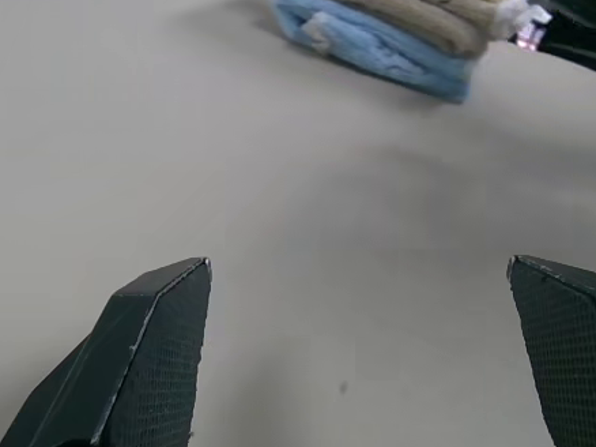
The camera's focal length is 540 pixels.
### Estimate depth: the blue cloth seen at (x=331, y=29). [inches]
15.7 in, roughly.

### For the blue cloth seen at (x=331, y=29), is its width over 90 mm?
no

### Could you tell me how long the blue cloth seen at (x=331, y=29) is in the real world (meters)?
Roughly 0.165 m.

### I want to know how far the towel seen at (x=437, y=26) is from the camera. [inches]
It's about 15.0 in away.

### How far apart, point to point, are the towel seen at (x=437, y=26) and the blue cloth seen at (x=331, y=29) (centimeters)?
approx 7.7 cm

